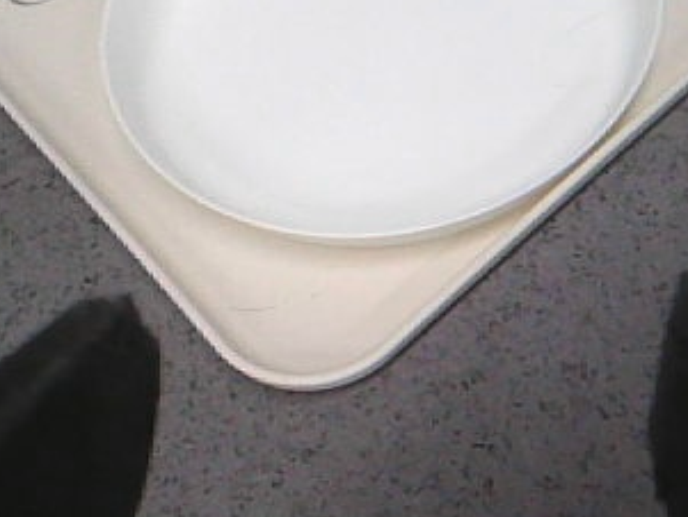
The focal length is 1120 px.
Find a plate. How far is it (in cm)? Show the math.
Pixel: (385, 21)
Edge pixels: (104, 26), (659, 26)
Size in the image = 659 - 104 = 555 px
True size: about 18.1 cm
Distance = focal length * true size / size in the image = 1120 * 18.1 / 555 = 36.5 cm
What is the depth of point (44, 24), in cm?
40.3
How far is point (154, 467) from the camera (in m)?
0.306
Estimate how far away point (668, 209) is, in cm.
33.3
